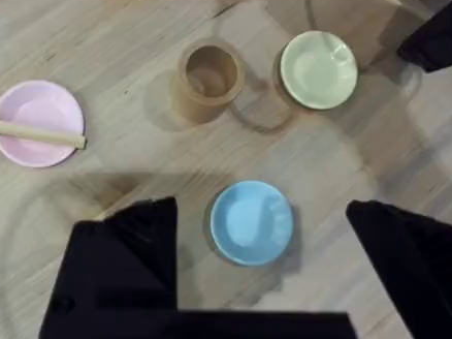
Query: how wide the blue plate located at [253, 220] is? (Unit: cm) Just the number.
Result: 8.0
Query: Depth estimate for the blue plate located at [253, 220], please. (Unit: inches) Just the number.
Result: 14.1
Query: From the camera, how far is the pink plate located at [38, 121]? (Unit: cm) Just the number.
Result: 34.2
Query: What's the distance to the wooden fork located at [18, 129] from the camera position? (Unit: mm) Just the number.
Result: 327
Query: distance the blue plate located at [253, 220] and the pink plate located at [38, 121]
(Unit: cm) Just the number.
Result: 21.9
